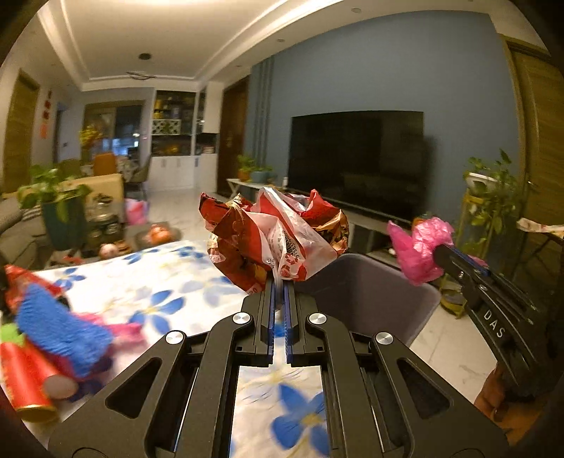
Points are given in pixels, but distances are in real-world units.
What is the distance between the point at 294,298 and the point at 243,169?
9.545 feet

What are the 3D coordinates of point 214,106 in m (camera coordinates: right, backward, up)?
(-1.401, -3.976, 2.534)

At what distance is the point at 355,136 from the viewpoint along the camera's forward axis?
64.00 inches

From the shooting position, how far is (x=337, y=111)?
187.8 cm

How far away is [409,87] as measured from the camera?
123.6 cm

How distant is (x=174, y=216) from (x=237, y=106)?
2.40m

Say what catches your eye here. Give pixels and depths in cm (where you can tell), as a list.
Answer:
- desk (169, 282): 32.0 cm
- red tube (28, 381)

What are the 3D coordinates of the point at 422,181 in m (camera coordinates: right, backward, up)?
(1.005, -1.253, 0.301)

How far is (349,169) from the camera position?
1.75m

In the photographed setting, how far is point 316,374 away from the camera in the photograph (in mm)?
218

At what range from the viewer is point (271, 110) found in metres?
2.71

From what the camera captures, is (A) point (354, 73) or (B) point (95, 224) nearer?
(B) point (95, 224)

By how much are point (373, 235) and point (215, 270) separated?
4.110 ft

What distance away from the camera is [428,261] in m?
0.15

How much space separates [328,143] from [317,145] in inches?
5.65

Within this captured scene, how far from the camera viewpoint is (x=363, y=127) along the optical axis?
154.2cm

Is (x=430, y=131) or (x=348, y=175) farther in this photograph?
(x=348, y=175)

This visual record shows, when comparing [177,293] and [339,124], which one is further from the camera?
[339,124]
